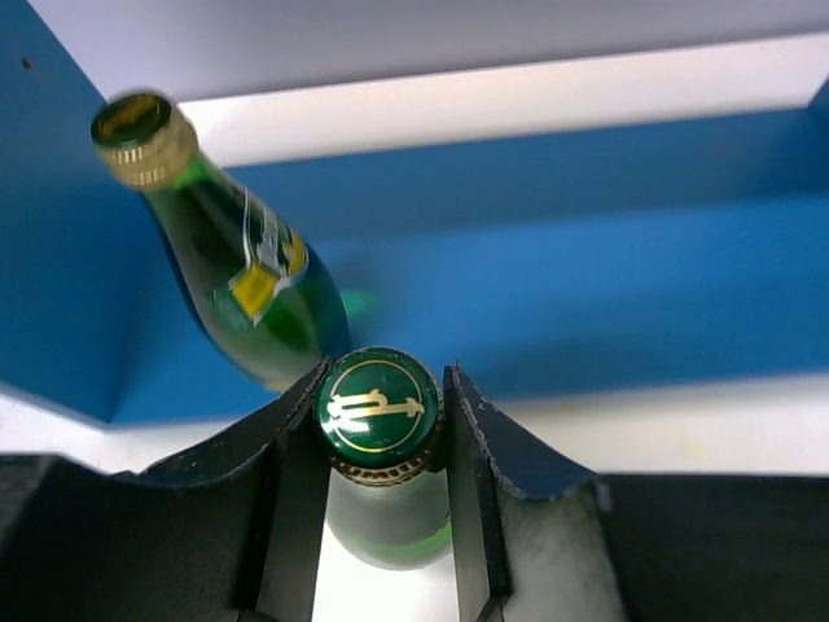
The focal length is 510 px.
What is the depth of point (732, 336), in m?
0.296
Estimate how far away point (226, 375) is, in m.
0.314
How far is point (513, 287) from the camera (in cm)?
32.4
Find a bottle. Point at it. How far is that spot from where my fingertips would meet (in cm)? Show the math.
Where the fingertips would meet: at (392, 374), depth ≈ 14.9 cm
Bottle: at (257, 288), depth ≈ 20.5 cm
Ahead = object depth - fingertip depth = 20.5 - 14.9 = 5.6 cm
Right of the fingertips ≈ -5.7 cm
Down from the fingertips ≈ -2.8 cm
Distance = √(ahead² + right² + down²) = √(5.6² + (-5.7)² + (-2.8)²) = 8.5 cm
